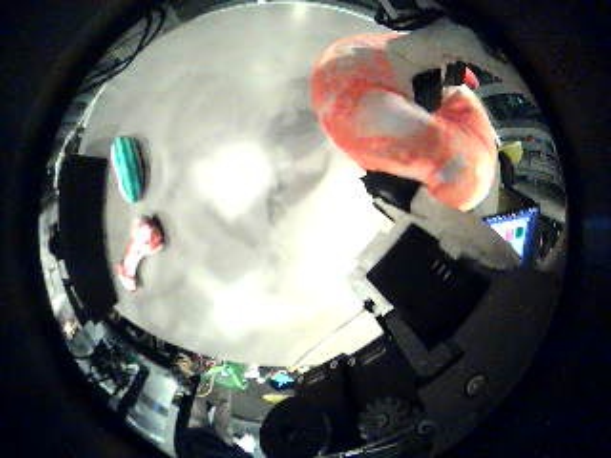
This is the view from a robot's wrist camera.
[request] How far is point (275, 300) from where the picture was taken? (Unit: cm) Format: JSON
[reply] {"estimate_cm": 21.0}
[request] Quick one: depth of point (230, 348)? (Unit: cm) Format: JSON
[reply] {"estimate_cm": 22.2}
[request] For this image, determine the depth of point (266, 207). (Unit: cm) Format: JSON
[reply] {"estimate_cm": 18.2}
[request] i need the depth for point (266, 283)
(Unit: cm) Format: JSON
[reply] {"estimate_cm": 20.2}
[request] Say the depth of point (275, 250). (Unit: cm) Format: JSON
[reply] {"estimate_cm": 19.4}
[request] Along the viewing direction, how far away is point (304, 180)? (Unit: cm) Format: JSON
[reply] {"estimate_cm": 18.1}
